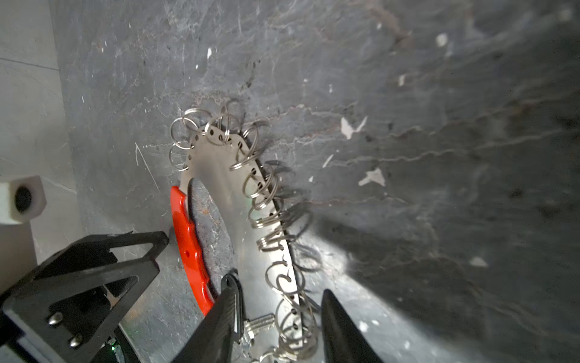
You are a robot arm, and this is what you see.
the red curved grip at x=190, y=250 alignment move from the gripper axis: left by 8.2 cm, down by 4.6 cm
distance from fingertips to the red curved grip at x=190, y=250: 12.1 cm
